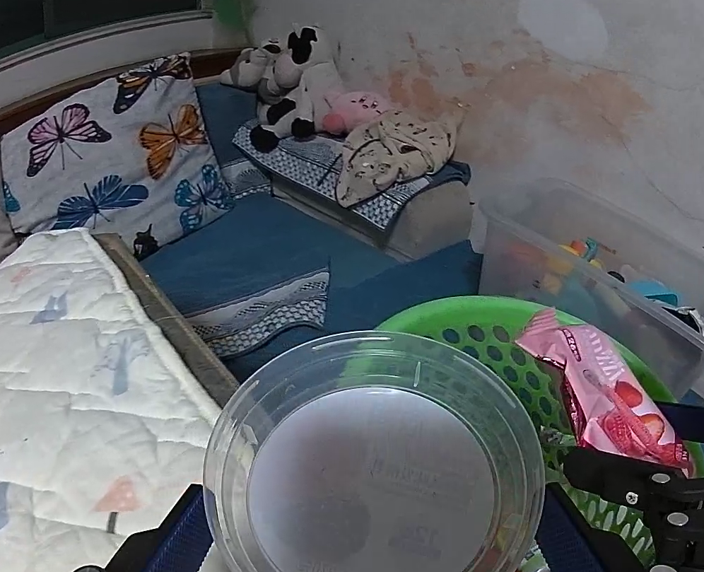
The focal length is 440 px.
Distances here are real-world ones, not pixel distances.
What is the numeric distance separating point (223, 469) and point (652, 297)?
768 millimetres

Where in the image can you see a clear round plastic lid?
[373, 484]

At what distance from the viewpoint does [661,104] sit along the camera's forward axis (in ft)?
1.974

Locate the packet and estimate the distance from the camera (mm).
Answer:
(606,399), 172 mm

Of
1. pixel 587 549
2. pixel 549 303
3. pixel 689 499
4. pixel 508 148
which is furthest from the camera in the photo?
pixel 508 148

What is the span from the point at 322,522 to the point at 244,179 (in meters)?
1.279

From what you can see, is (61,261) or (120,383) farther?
(61,261)

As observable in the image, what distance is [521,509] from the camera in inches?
4.06

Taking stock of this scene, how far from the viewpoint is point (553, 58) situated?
2.409 feet

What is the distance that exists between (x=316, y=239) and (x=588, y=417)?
0.925 m

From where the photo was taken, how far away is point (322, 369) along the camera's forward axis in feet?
0.453

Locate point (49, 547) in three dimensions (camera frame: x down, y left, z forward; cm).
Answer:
(12.6, 16.4, 15.7)

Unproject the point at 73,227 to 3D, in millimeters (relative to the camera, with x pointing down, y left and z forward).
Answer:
(-170, 654, 876)

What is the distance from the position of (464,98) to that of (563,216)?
36.0 cm

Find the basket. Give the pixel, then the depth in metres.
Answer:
(444, 322), 0.326 metres

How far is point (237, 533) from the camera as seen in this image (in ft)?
0.337

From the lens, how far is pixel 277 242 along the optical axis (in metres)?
1.043

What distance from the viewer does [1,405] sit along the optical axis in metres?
0.233

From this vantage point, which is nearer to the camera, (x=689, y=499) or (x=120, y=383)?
(x=689, y=499)

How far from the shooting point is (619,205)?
745 mm
